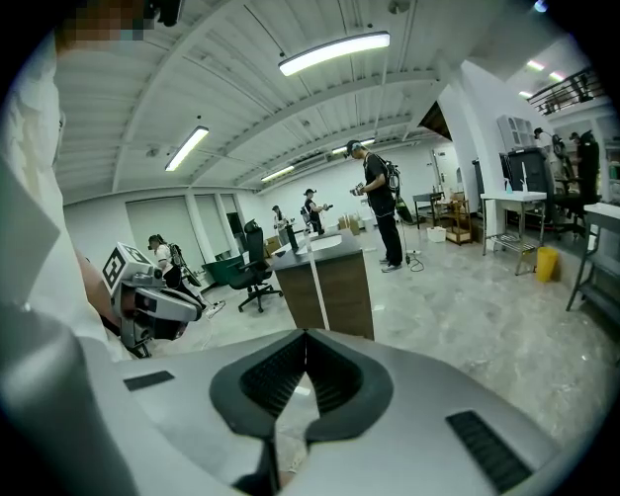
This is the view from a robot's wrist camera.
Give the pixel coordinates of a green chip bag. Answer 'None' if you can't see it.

None

